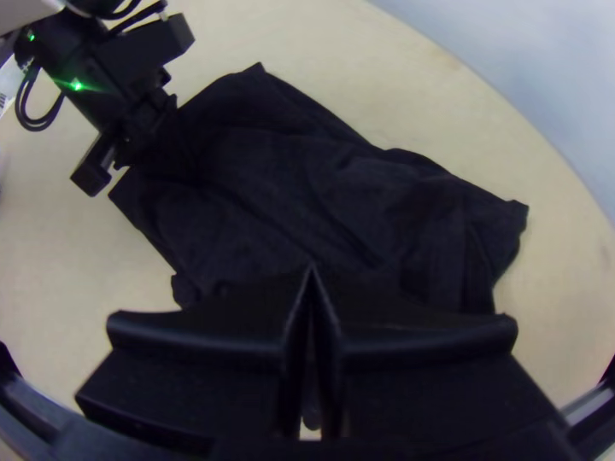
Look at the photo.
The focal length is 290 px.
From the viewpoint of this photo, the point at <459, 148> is 24.4 centimeters away.
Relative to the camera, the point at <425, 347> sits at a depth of 4.1 centimeters.
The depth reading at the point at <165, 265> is 23.7 centimeters.
